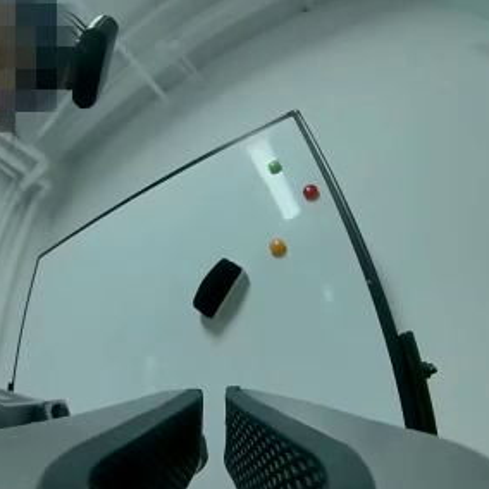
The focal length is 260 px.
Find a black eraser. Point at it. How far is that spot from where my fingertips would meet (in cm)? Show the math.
Where the fingertips would meet: pixel (196, 375), depth ~ 10.7 cm
Black eraser: pixel (222, 276), depth ~ 45.9 cm
Forward = object depth - fingertip depth = 45.9 - 10.7 = 35.2 cm
Right of the fingertips ~ 2.5 cm
Down from the fingertips ~ -1.3 cm
Distance = sqrt(forward**2 + right**2 + down**2) = sqrt(35.2**2 + 2.5**2 + (-1.3)**2) = 35.3 cm
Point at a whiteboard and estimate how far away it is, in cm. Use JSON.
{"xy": [112, 326], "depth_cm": 60.4}
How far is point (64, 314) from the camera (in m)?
0.741
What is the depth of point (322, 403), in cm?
32.2
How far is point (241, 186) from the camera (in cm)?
57.1
